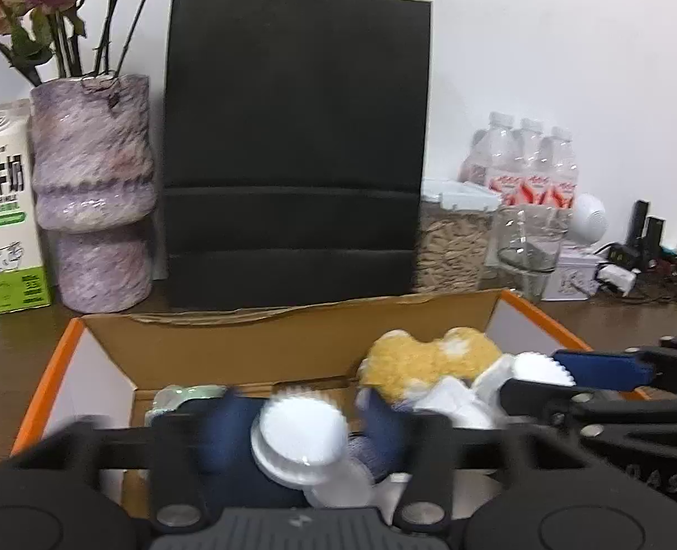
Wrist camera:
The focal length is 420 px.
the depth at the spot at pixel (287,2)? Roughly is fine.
33 centimeters
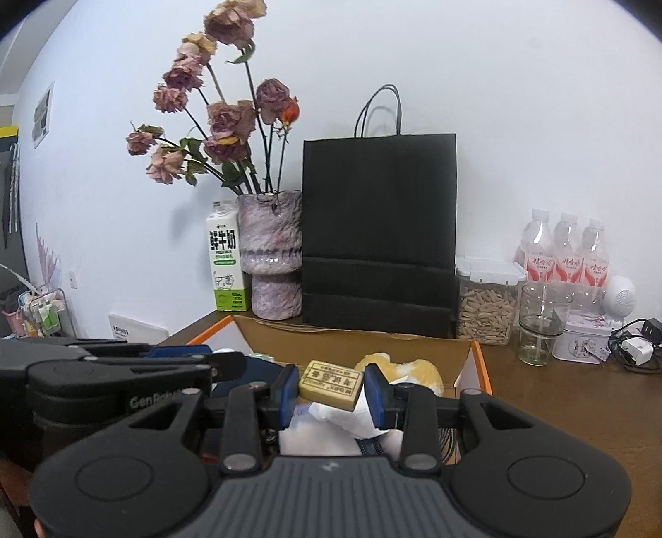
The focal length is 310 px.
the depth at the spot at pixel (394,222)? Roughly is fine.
45 centimeters
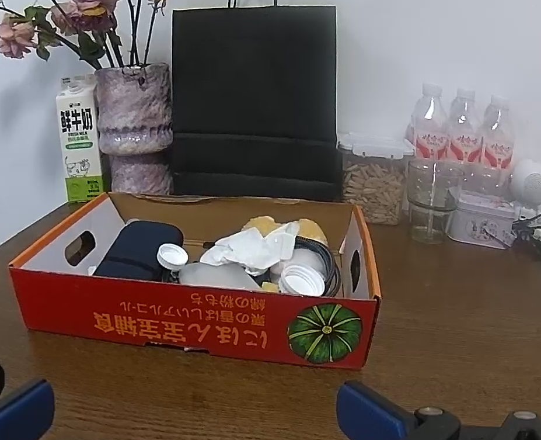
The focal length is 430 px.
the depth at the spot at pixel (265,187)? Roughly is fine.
67 centimeters
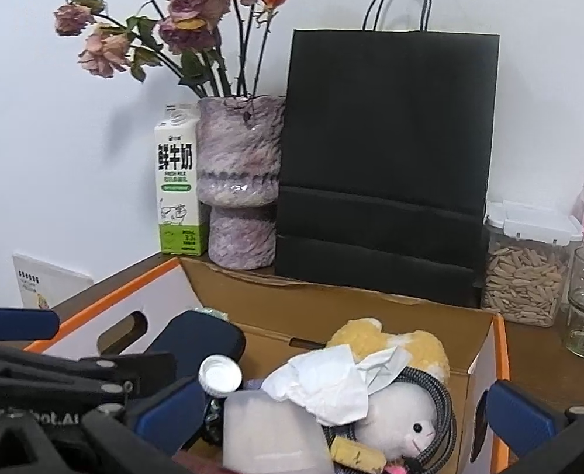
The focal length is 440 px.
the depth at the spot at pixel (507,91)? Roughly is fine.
49 centimeters
